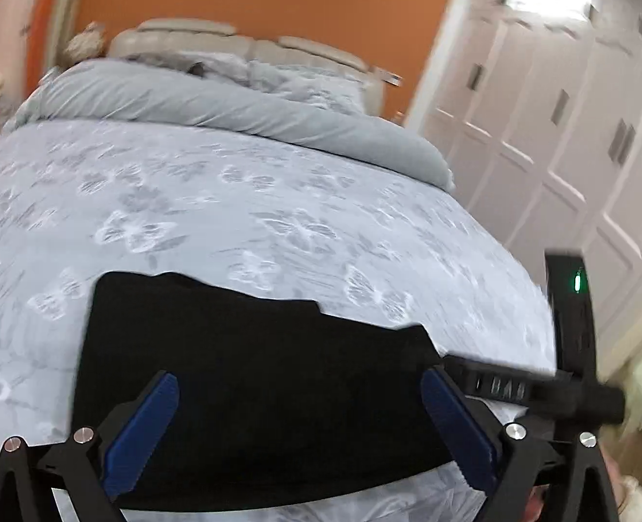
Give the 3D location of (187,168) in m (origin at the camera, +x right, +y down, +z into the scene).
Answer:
(-0.282, -0.205, 0.584)

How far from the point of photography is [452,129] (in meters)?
2.017

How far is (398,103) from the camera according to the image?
2200 millimetres

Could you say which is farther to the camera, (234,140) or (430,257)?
(234,140)

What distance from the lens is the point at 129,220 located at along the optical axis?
0.386 metres

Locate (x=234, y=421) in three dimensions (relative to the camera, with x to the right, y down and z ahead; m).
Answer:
(-0.067, 0.126, 0.206)

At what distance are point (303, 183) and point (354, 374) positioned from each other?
0.511 m

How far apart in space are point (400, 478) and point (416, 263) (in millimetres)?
404

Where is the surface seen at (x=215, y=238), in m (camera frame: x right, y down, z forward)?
(-0.151, -0.034, 0.416)

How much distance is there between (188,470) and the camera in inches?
6.44

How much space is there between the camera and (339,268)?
0.458m

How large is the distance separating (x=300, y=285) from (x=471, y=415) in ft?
1.072

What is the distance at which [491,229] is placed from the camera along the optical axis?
1.657 meters

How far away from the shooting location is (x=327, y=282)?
1.378 ft

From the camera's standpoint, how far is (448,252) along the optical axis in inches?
26.03

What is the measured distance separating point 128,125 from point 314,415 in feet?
3.198

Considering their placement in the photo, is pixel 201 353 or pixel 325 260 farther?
pixel 325 260

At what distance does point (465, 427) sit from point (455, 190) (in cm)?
218.0

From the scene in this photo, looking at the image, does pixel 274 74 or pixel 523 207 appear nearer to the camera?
pixel 274 74

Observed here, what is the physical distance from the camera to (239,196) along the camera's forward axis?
542 millimetres

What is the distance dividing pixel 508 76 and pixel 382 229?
74.01 inches

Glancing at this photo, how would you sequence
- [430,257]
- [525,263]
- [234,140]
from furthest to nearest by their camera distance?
[525,263]
[234,140]
[430,257]

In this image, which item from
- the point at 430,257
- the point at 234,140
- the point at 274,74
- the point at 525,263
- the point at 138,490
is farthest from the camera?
the point at 525,263
